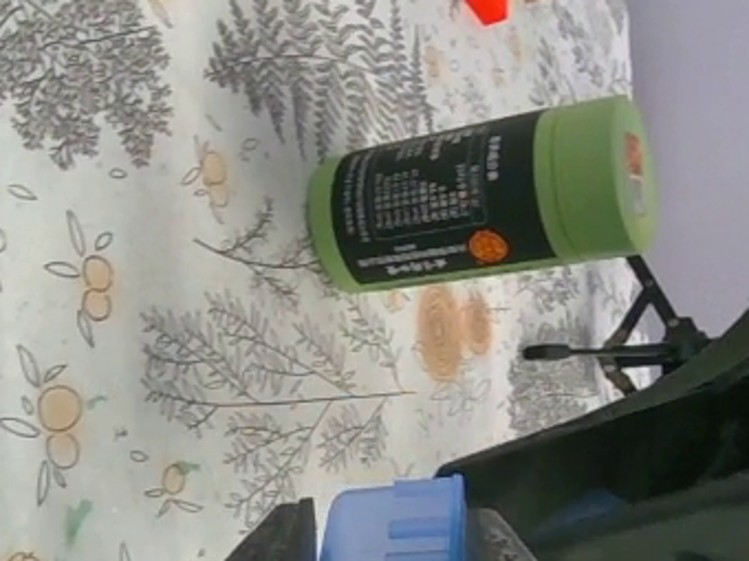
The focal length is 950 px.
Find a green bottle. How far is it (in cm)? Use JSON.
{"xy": [507, 194], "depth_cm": 29.0}
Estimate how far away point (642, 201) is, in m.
0.298
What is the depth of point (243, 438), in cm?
28.7
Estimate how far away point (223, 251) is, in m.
0.284
